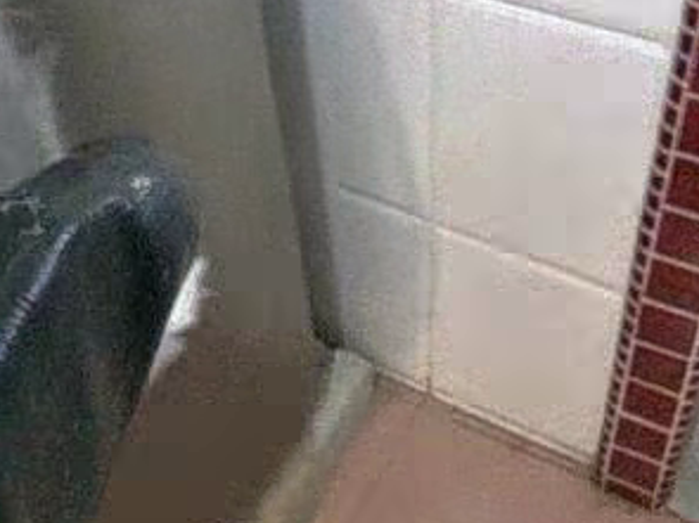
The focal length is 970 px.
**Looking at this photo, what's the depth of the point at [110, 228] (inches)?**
~3.2 in

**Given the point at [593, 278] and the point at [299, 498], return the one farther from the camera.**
the point at [299, 498]

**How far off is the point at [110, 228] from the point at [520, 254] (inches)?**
~27.9 in

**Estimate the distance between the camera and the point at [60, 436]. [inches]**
~3.0 in

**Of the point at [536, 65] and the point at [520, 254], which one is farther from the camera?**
the point at [520, 254]

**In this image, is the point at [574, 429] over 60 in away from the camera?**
no

